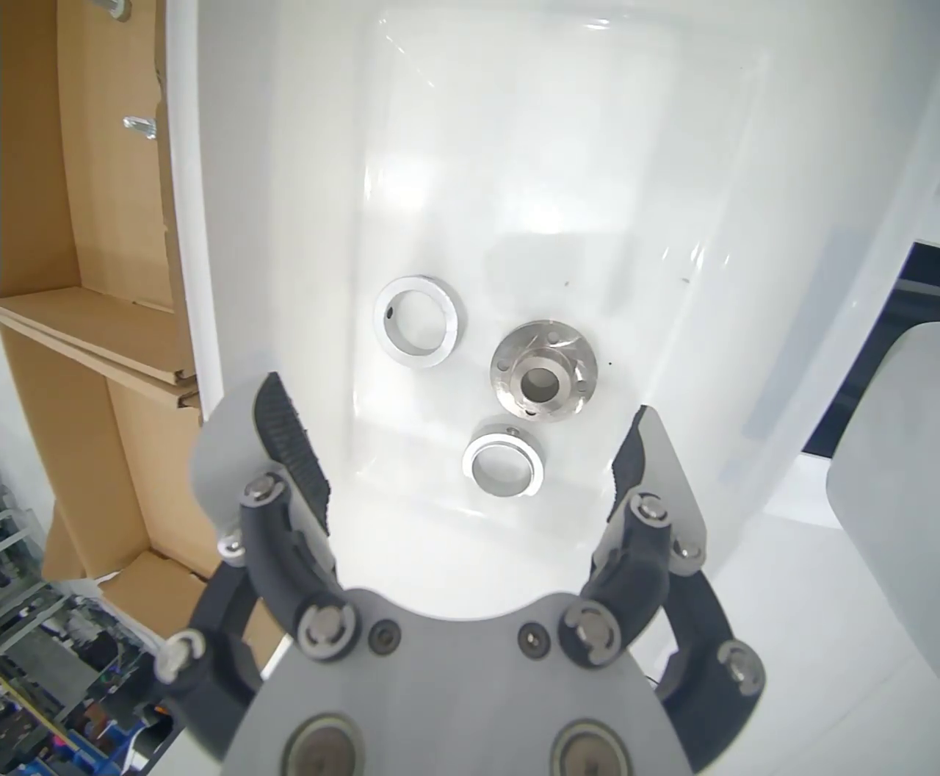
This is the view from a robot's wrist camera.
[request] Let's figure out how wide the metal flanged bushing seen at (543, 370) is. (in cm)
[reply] I'd put it at 5.3 cm.
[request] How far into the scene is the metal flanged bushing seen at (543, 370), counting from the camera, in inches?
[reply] Depth: 6.8 in.
